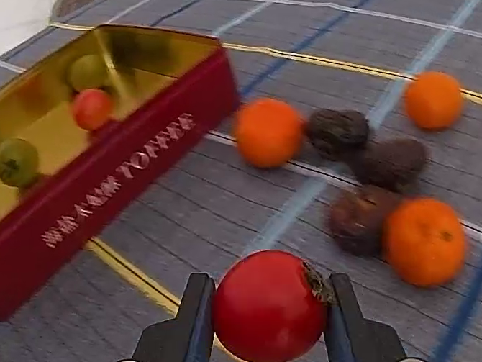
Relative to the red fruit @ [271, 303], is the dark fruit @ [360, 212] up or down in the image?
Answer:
Up
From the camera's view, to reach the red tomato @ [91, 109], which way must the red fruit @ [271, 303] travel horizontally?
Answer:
Left
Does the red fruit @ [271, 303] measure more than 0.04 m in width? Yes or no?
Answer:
No
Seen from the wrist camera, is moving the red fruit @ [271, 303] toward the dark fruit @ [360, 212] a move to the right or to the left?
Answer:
Right
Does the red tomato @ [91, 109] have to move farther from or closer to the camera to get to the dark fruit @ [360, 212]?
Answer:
Closer
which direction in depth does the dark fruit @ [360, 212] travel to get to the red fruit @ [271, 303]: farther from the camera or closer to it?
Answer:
Closer
